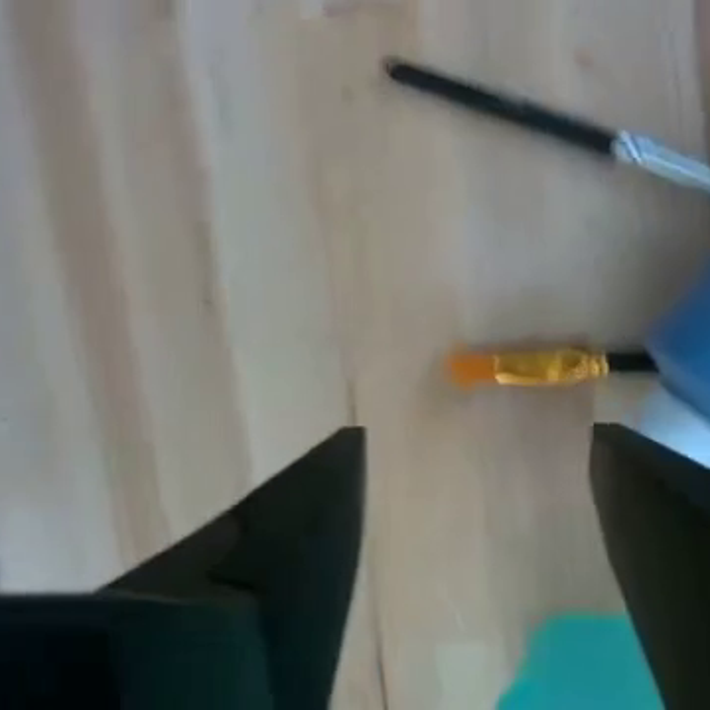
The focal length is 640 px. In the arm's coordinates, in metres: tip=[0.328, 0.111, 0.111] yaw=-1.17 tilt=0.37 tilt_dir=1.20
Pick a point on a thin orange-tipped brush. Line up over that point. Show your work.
Thin orange-tipped brush: at (533, 369)
Going straight down, the gripper lands at: (552, 372)
Gap right in the image ≈ -0.006 m
Gap up in the image ≈ 0.000 m
Image right, in the arm's axes = (cos(yaw), sin(yaw)) = (cos(-1.17), sin(-1.17)) = (0.390, -0.921)
Image up, in the arm's axes = (-sin(yaw), cos(yaw)) = (0.921, 0.390)
Move = gap right × image right + gap up × image up = -0.006 × (0.390, -0.921) + 0.000 × (0.921, 0.390) = (-0.002, 0.006) m
Goal = tip + move = (0.328, 0.111) + (-0.002, 0.006) = (0.326, 0.117) m
Length of the move = √((-0.002)² + 0.006²) = 0.006 m
Lined up before moving (within 0.02 m)? 0.006 < 0.02, so yes
